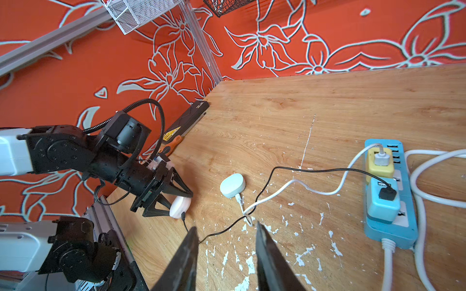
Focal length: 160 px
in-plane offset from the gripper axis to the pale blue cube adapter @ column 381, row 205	right by 18.3 cm, down by 6.3 cm
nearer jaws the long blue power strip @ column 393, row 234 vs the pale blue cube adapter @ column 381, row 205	pale blue cube adapter
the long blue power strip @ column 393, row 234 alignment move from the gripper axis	right by 21.0 cm, down by 10.3 cm
